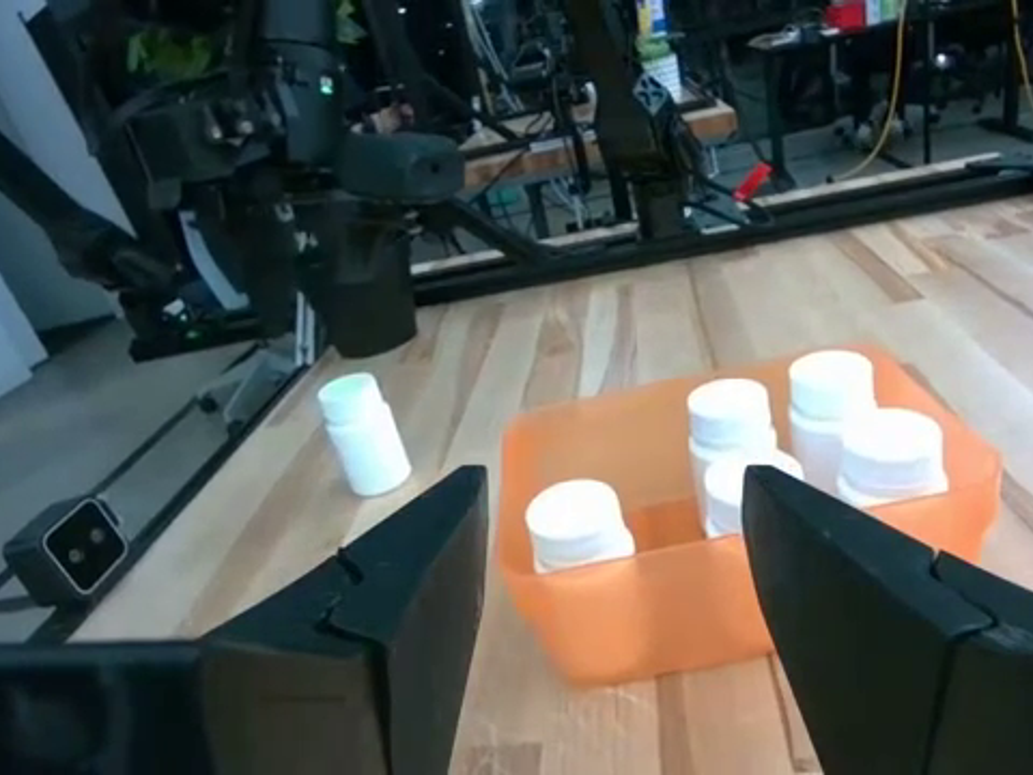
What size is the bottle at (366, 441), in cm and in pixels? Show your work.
Physical span ≈ 7.7 cm
Endpoints: (341, 377), (387, 491)
Span in the image = √((387 - 341)² + (491 - 377)²) = 123 px
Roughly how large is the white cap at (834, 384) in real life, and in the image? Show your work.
Physical span ≈ 3.1 cm
Endpoints: (791, 387), (873, 382)
Span in the image = √((873 - 791)² + (387 - 382)²) = 82 px
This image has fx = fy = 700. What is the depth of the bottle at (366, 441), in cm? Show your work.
Distance = focal length × physical span / span in the image = 700 × 7.7 / 123 = 43.8 cm
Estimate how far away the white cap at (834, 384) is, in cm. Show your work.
Distance = focal length × physical span / span in the image = 700 × 3.1 / 82 = 26.5 cm
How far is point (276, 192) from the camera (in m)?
0.39
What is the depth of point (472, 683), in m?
0.29
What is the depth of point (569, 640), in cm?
26.0
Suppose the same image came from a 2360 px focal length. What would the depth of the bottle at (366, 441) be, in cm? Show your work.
Distance = focal length × physical span / span in the image = 2360 × 7.7 / 123 = 147.7 cm
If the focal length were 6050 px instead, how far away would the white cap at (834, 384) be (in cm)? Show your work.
Distance = focal length × physical span / span in the image = 6050 × 3.1 / 82 = 228.7 cm
